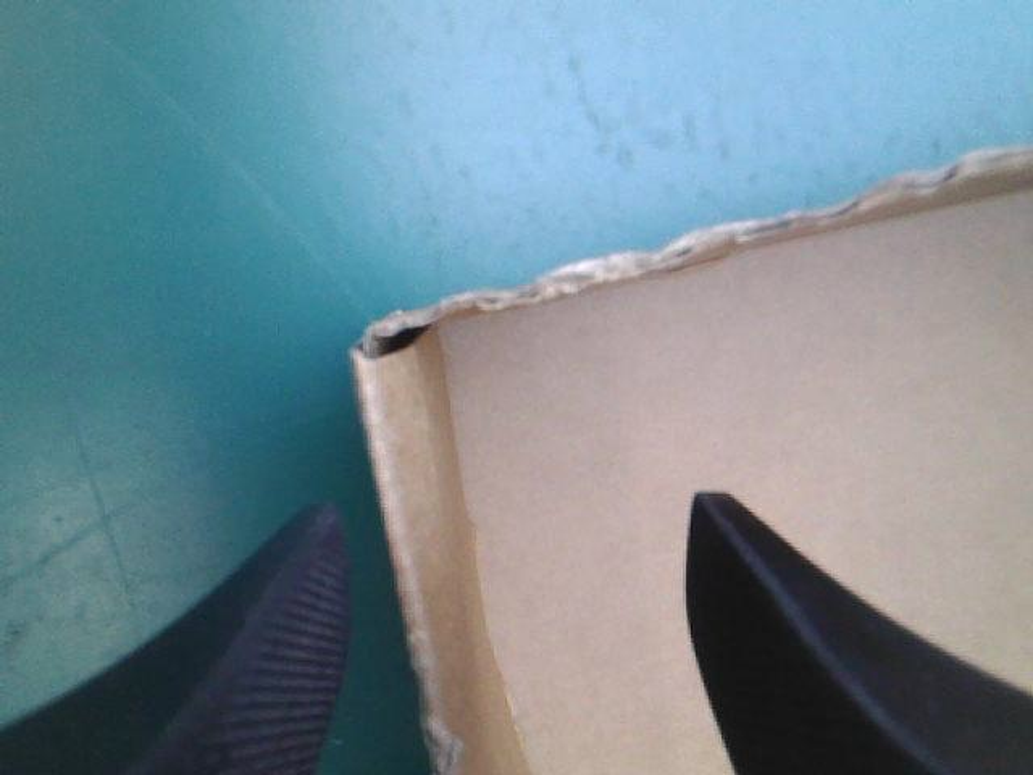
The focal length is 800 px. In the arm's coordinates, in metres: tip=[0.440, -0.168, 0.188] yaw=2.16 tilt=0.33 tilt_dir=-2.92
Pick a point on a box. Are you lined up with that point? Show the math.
Box: pixel (823, 367)
Going straight down, the gripper lands at: (469, 439)
Offset right in the image ≈ 0.104 m
Offset up in the image ≈ 0.017 m
Image right, in the arm's axes = (cos(yaw), sin(yaw)) = (cos(2.16), sin(2.16)) = (-0.556, 0.831)
Image up, in the arm's axes = (-sin(yaw), cos(yaw)) = (-0.831, -0.556)
Move = offset right × image right + offset up × image up = 0.104 × (-0.556, 0.831) + 0.017 × (-0.831, -0.556) = (-0.072, 0.077) m
Goal = tip + move = (0.440, -0.168) + (-0.072, 0.077) = (0.368, -0.091) m
Length of the move = √((-0.072)² + 0.077²) = 0.105 m
Lined up (within 0.02 m)? 0.105 ≥ 0.02, so no
